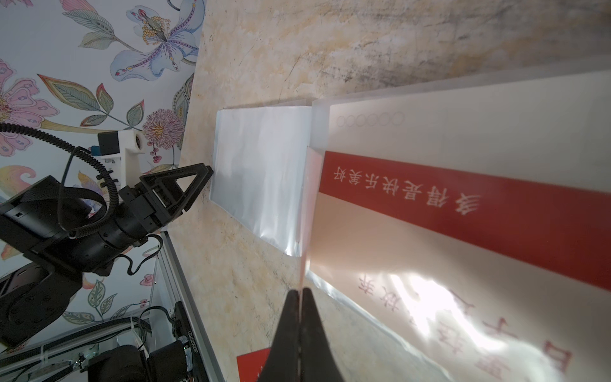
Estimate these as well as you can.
Find the depth of the spot at pixel (x=283, y=115). Roughly is fine. Tell me briefly.
Answer:
About 0.24m from the camera.
Camera distance of the spot at pixel (x=318, y=341)? Roughly is fine. Tell me briefly.
Answer:
Its depth is about 0.07m.
Please verify whether the lens is less than 0.04m from the spot at pixel (x=490, y=229). Reply YES or NO.
Answer:
NO
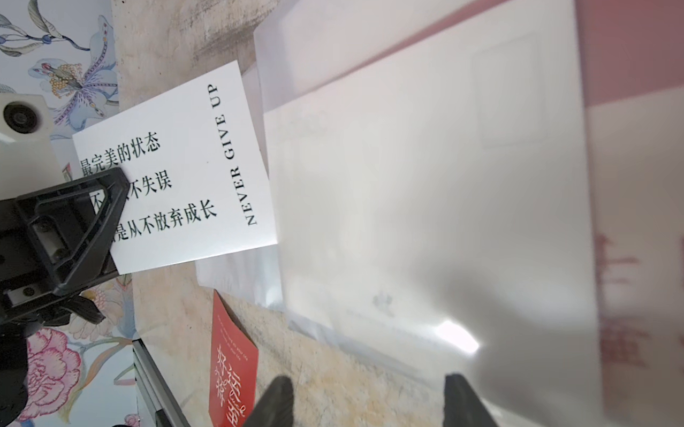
Find the depth of the spot at pixel (x=348, y=175). Roughly is fine. Tell me briefly.
Answer:
About 0.13m from the camera.
Camera distance of the spot at pixel (x=78, y=268)? Roughly is fine. Tell me briefly.
Answer:
Its depth is about 0.24m.
Please verify whether the lens is less than 0.097m from the spot at pixel (x=161, y=104). Reply YES or NO.
Answer:
NO
